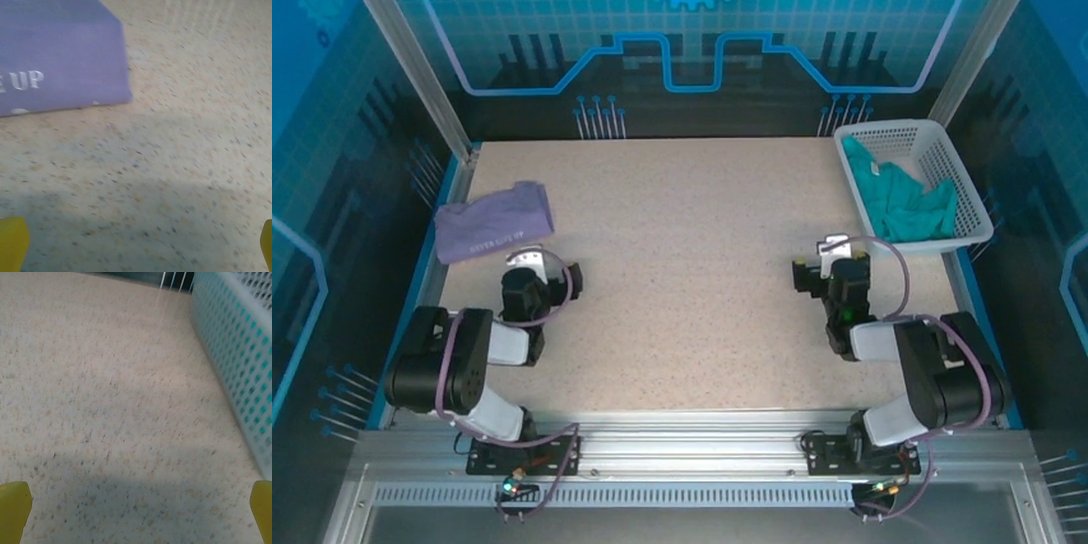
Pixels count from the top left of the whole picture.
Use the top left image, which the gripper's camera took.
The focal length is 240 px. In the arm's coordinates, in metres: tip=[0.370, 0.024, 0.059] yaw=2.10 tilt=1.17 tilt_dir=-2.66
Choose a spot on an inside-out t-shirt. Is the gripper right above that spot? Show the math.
Inside-out t-shirt: at (25, 54)
Going straight down, the gripper lands at: (133, 260)
Gap right in the image ≈ -0.082 m
Gap up in the image ≈ 0.115 m
Image right, in the arm's axes = (cos(yaw), sin(yaw)) = (cos(2.10), sin(2.10)) = (-0.505, 0.863)
Image up, in the arm's axes = (-sin(yaw), cos(yaw)) = (-0.863, -0.505)
Move = gap right · image right + gap up · image up = -0.082 · (-0.505, 0.863) + 0.115 · (-0.863, -0.505) = (-0.058, -0.129) m
Goal = tip + move = (0.370, 0.024) + (-0.058, -0.129) = (0.312, -0.105) m
Length of the move = √((-0.058)² + (-0.129)²) = 0.141 m
Lined up (within 0.02 m)? 0.141 ≥ 0.02, so no
